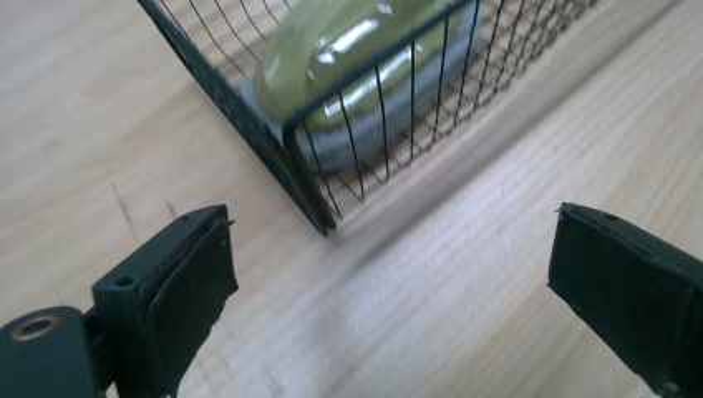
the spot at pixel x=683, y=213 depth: 0.15 m
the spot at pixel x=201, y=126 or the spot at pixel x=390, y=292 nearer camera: the spot at pixel x=390, y=292
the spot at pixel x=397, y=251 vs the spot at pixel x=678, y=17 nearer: the spot at pixel x=397, y=251
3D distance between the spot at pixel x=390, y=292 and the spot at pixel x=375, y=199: 0.04 m
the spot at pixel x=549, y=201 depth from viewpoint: 0.16 m
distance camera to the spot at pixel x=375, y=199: 0.17 m
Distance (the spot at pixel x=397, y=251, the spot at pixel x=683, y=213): 0.12 m
